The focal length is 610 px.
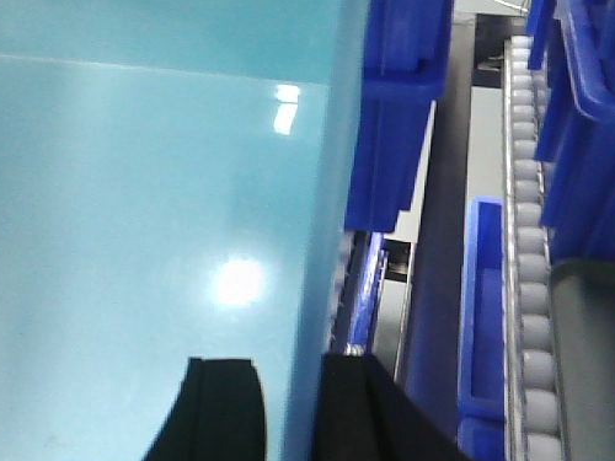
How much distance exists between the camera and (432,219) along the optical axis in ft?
1.879

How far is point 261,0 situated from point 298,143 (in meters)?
0.055

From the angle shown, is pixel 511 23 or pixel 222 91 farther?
pixel 511 23

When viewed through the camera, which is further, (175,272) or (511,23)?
(511,23)

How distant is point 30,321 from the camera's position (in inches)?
8.63

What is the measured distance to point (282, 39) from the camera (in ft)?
0.749

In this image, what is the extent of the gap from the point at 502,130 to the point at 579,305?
0.300m

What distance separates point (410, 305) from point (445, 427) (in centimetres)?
11.2

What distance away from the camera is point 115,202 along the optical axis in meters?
0.224

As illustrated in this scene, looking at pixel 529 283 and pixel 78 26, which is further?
pixel 529 283

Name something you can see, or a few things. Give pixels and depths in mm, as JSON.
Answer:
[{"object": "roller lane", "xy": [529, 328], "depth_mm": 510}]

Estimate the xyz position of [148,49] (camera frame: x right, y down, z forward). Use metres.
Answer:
(-0.062, -0.071, 0.236)

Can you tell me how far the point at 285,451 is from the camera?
9.2cm

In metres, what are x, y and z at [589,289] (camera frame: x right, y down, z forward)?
(0.238, 0.050, 0.529)

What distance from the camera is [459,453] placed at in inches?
3.38

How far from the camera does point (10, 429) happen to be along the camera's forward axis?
21.6cm

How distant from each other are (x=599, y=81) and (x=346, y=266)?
27.7cm

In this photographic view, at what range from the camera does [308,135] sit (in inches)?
9.53
